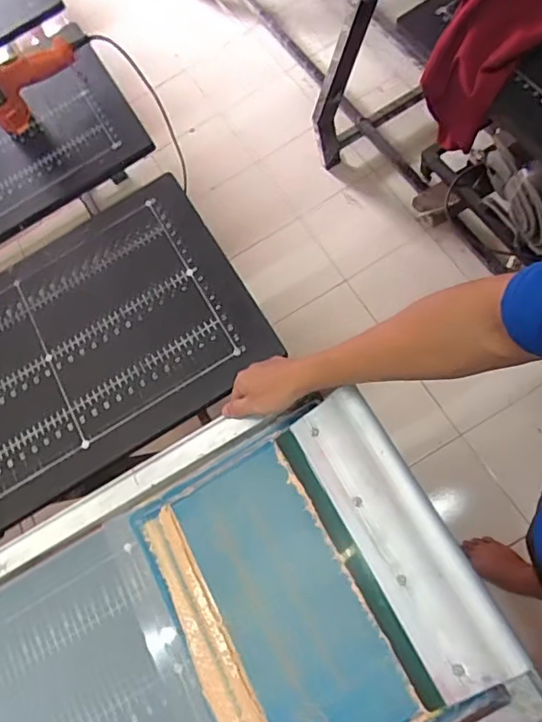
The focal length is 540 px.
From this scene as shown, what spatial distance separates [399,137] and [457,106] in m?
1.158

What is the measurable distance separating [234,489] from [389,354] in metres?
0.278

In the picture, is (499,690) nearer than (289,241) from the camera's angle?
Yes

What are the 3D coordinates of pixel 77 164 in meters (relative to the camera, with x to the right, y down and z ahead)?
(-0.347, -0.349, 1.012)

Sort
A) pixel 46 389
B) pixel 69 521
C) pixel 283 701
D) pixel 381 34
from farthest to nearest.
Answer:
pixel 381 34, pixel 46 389, pixel 69 521, pixel 283 701

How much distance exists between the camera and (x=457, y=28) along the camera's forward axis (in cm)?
84.5

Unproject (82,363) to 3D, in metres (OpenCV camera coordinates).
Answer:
(-0.286, 0.007, 0.832)

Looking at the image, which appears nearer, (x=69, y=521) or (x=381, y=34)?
(x=69, y=521)

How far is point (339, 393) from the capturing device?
657mm

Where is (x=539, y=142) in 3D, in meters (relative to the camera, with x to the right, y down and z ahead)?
(0.393, -0.317, 0.799)

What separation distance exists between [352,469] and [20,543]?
1.469 ft

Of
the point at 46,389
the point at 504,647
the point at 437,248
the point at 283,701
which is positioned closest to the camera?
the point at 504,647

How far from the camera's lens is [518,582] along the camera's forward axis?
1279 millimetres

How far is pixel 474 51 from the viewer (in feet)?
2.792

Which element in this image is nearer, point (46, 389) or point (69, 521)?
point (69, 521)

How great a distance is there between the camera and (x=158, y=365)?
79.9 cm

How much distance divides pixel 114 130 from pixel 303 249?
0.954 m

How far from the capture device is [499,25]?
0.850 metres

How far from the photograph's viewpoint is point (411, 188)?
1828 mm

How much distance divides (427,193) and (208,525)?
1.353 m

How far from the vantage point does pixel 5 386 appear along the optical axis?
2.771 feet

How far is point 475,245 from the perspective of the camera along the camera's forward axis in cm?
163.8

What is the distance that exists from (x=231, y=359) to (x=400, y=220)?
1278mm
